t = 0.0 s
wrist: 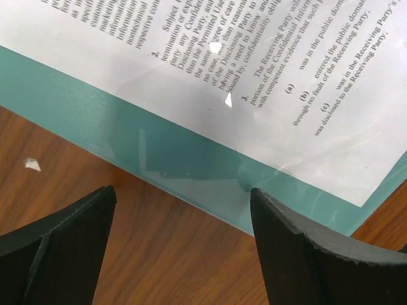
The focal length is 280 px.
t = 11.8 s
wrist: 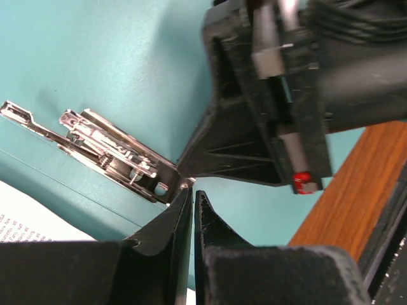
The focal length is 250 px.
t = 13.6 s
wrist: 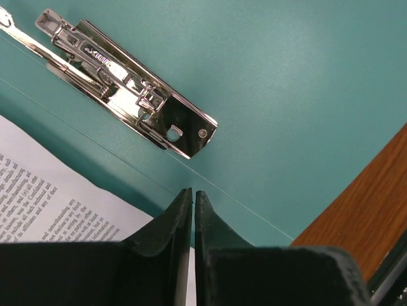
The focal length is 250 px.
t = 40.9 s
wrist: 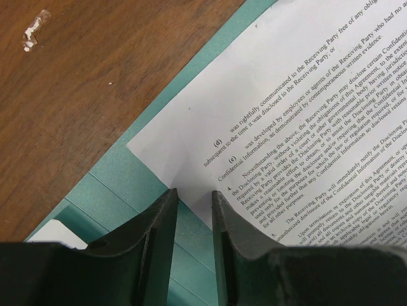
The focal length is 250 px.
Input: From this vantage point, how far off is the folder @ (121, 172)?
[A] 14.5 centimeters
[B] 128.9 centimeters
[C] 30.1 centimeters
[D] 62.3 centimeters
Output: A
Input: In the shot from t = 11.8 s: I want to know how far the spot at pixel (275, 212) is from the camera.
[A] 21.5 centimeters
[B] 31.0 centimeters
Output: A
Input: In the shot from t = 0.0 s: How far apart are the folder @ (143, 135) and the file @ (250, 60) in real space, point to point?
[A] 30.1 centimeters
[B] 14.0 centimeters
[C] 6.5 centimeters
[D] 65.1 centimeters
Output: C
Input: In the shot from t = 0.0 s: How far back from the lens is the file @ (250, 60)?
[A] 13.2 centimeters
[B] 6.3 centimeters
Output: A
